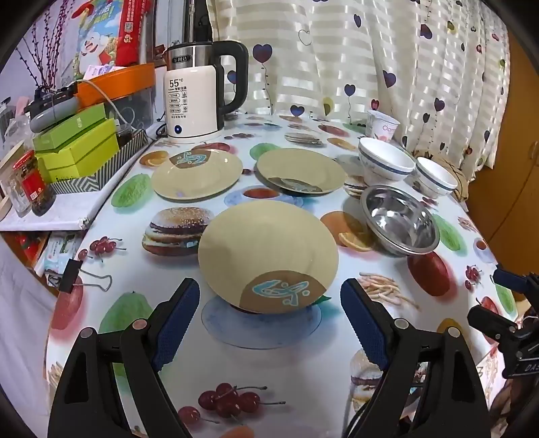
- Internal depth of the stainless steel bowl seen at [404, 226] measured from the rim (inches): 1.3
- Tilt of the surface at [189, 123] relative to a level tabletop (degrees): 88
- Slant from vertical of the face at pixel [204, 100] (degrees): 2
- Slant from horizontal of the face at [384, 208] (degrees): 48
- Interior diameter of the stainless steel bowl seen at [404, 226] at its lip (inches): 4.5
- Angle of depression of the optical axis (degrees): 44
